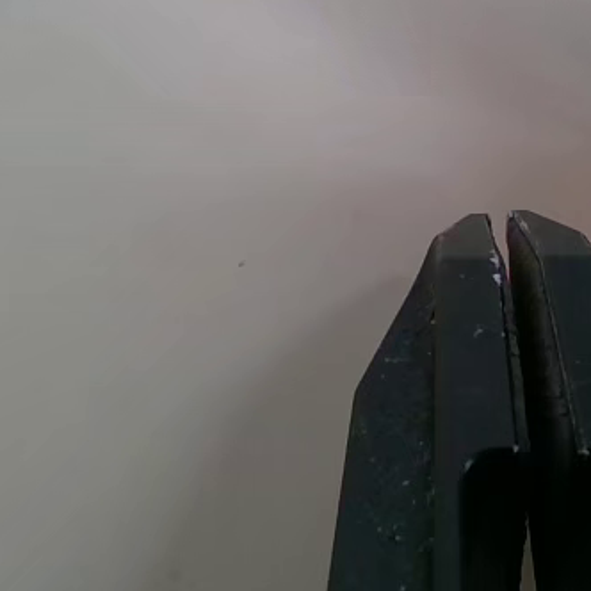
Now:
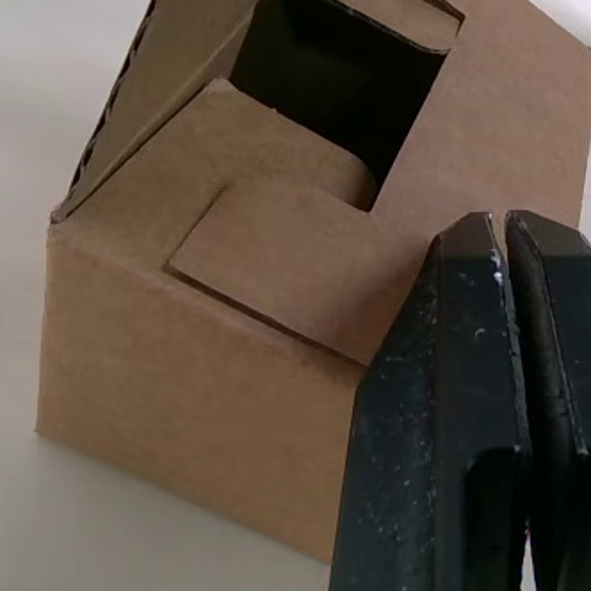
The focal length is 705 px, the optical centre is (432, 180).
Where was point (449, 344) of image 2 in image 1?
on the gripper
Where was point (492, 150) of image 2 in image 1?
out of view
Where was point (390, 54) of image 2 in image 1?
out of view
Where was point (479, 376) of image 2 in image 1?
on the gripper
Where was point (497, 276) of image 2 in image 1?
on the gripper
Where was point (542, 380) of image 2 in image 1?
on the gripper
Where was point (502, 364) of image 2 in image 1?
on the gripper
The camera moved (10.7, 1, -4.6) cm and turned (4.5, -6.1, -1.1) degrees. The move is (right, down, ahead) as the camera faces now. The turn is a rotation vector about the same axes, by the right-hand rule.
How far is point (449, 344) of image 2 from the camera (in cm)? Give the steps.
Same point in image 1: it moves with the camera, so can't triangulate
Depth ≈ 6.7 cm
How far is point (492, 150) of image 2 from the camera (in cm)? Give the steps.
Same point in image 1: out of view, so can't triangulate
Depth ≈ 12.0 cm
